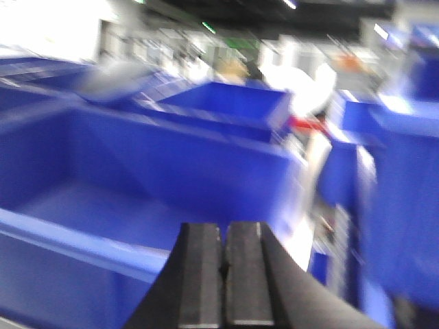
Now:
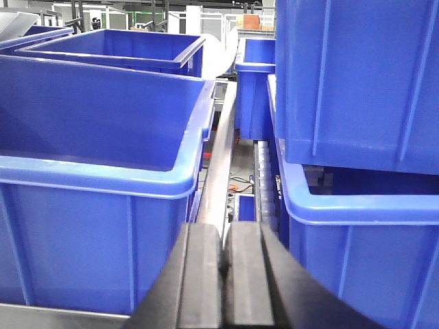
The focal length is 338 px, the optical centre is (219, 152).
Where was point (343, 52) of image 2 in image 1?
out of view
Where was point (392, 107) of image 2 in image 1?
out of view
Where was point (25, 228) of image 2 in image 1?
[128, 309]
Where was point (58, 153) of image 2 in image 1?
[155, 202]
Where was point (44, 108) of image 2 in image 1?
[150, 163]
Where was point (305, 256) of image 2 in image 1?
out of view
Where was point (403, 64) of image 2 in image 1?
out of view
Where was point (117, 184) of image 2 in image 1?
hidden
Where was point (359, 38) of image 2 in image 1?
out of view
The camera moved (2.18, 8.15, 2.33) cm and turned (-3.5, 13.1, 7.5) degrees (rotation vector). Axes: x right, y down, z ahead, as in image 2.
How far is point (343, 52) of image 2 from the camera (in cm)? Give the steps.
Match in image 1: out of view, so can't triangulate
Depth by eye ≈ 26.6 cm
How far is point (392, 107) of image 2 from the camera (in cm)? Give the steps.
Match in image 1: out of view, so can't triangulate
Depth by eye ≈ 27.6 cm
